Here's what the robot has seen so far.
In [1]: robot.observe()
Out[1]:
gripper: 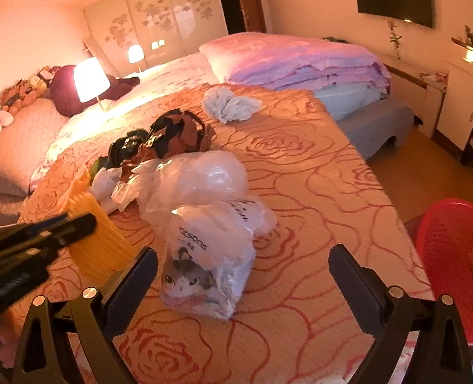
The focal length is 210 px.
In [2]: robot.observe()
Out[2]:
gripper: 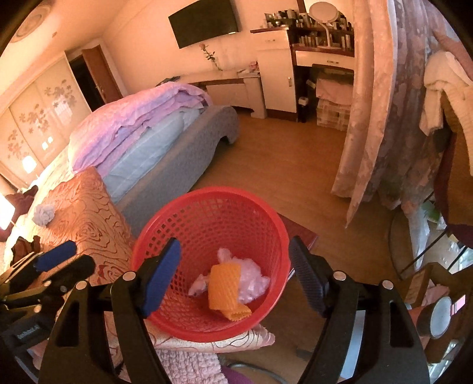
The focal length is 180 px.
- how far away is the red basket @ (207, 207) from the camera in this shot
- about 10.8in
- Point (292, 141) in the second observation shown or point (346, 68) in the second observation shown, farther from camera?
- point (292, 141) in the second observation shown
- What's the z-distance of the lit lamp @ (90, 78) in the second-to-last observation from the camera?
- about 27.4in
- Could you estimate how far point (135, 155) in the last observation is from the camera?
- about 31.4in
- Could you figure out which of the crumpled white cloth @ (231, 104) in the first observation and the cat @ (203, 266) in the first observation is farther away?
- the crumpled white cloth
